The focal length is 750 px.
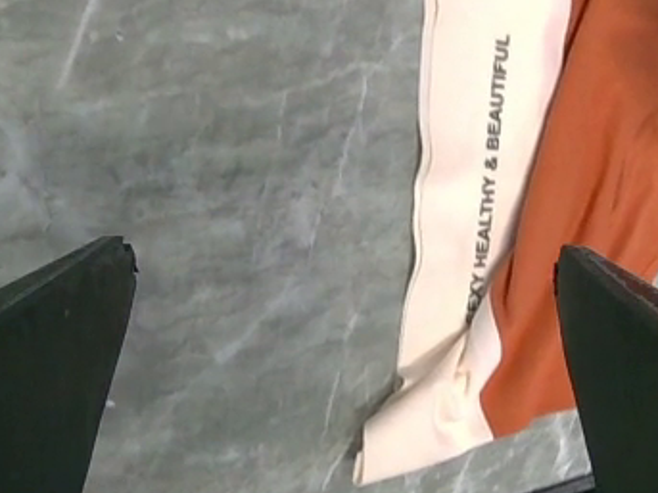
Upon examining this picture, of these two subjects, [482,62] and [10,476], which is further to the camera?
[482,62]

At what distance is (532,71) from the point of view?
0.320 m

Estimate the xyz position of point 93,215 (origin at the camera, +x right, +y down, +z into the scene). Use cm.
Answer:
(-7.5, -1.0, 24.4)

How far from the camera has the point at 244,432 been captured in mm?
290

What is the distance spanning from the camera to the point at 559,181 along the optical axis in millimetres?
331

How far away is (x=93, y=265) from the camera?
13.1 cm

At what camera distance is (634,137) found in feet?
1.174

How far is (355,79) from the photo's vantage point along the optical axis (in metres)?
0.279

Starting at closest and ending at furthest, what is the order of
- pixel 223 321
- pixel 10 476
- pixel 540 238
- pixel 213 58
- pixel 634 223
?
1. pixel 10 476
2. pixel 213 58
3. pixel 223 321
4. pixel 540 238
5. pixel 634 223

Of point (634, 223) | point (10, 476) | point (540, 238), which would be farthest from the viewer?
point (634, 223)

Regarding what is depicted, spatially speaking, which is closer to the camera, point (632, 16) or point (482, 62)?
point (482, 62)

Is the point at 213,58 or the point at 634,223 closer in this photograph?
the point at 213,58

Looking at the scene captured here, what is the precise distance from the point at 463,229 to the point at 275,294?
0.089 metres

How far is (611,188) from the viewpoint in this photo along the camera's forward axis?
352 mm

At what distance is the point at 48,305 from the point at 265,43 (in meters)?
0.165

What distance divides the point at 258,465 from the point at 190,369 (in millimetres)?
51

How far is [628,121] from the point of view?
0.352 meters

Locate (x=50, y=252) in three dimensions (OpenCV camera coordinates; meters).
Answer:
(-0.087, 0.001, 0.241)

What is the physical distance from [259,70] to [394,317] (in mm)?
116

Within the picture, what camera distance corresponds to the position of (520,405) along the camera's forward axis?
1.105ft

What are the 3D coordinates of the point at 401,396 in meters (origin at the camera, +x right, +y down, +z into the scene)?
(0.031, 0.061, 0.318)

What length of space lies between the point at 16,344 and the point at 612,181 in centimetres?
30.8
